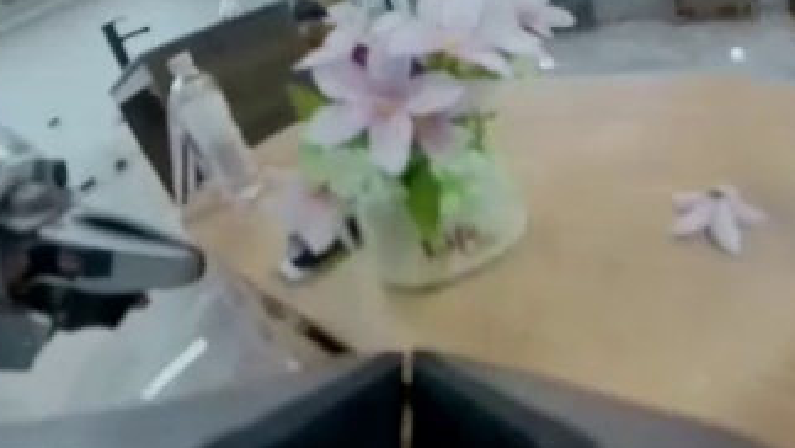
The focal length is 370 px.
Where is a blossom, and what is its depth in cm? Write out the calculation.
Pixel: (382, 99)
Edge pixels: (314, 77), (454, 132)
Size in pixels = sqrt((454 - 314)^2 + (132 - 77)^2) = 150 px
Actual size ≈ 7.9 cm
Depth = focal length * actual size / size in pixels = 370 * 7.9 / 150 = 19.5 cm
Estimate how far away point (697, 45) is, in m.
1.727
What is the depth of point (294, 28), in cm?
107.8
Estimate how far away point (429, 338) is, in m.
0.227
